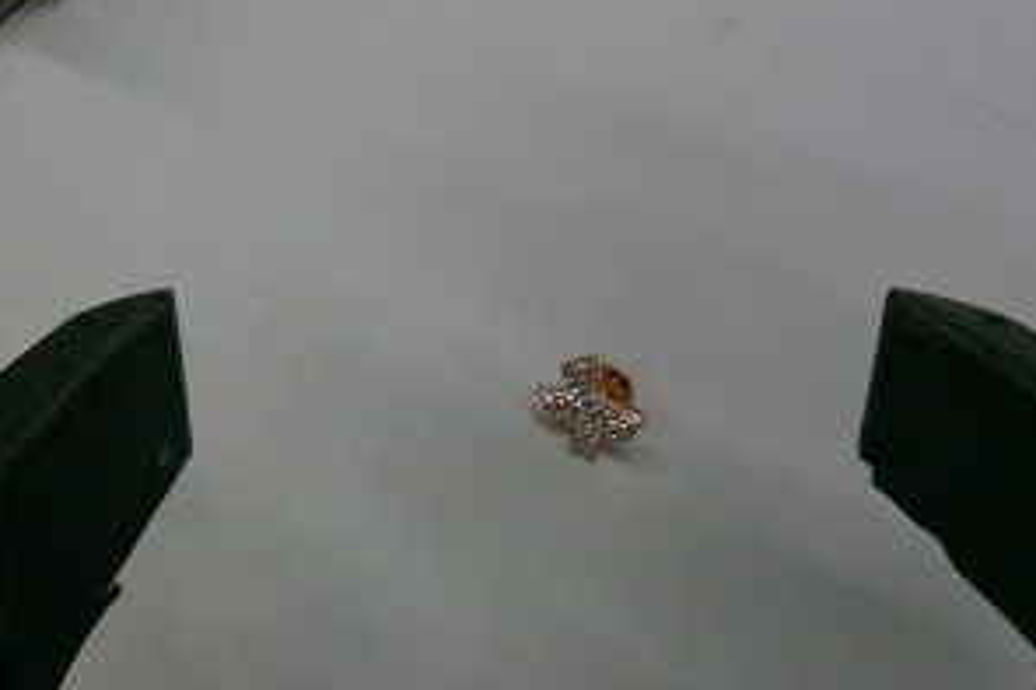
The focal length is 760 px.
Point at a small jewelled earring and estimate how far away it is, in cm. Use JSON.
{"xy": [593, 408], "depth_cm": 12.3}
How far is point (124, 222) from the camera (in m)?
0.158
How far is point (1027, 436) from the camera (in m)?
0.070
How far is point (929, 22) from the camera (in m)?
0.178
